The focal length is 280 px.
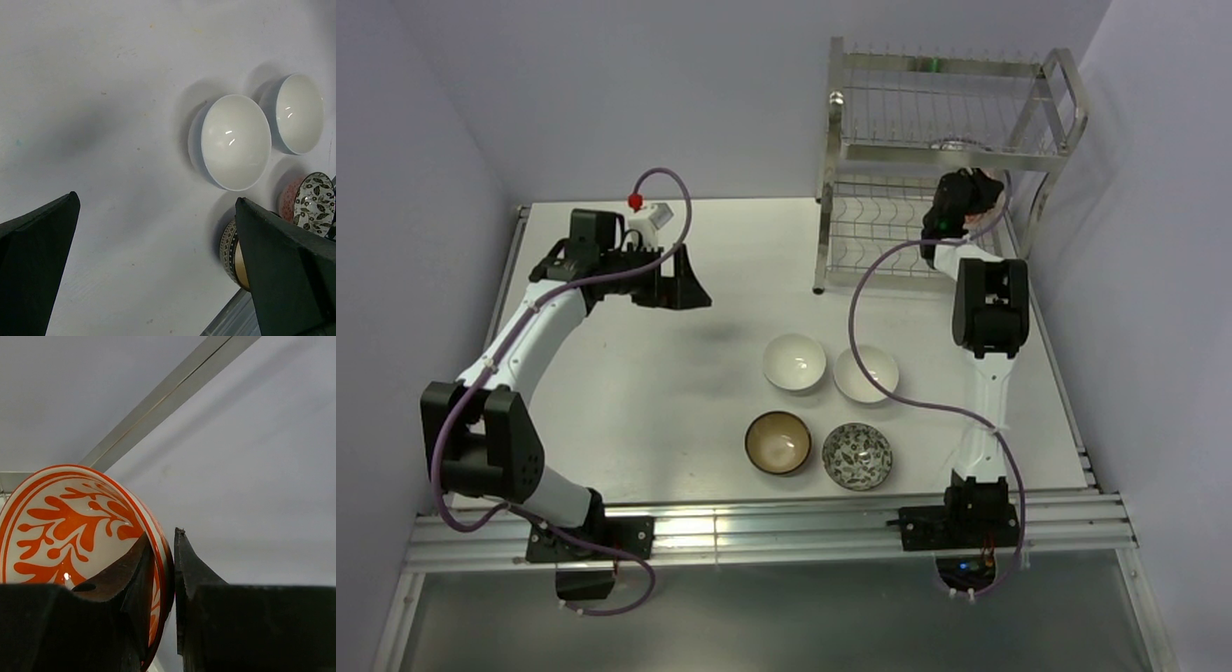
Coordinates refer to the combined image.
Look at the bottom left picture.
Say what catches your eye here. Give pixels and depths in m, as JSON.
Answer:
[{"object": "orange-red bowl", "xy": [63, 525], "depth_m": 0.177}, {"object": "orange bowl", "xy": [78, 539], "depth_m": 0.180}]

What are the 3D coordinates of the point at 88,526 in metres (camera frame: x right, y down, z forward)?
(-0.052, 0.015, 0.180)

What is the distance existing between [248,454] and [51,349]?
0.544ft

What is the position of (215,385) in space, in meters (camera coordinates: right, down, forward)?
(0.042, -0.105, 0.242)

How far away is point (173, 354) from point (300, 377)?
0.335 ft

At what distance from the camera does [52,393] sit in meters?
0.199

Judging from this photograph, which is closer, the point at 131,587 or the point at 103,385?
the point at 131,587

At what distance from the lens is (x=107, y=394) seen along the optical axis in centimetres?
23.1

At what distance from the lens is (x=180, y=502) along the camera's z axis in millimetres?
280

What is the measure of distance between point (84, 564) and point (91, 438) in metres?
0.146

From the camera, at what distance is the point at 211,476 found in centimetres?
25.9

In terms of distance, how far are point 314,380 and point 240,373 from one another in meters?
0.058

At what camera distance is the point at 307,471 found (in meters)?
0.216

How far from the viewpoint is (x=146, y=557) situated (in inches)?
4.20

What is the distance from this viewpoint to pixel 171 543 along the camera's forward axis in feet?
0.954

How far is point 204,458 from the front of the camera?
0.850 ft

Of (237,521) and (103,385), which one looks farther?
(237,521)

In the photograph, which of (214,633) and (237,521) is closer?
(214,633)
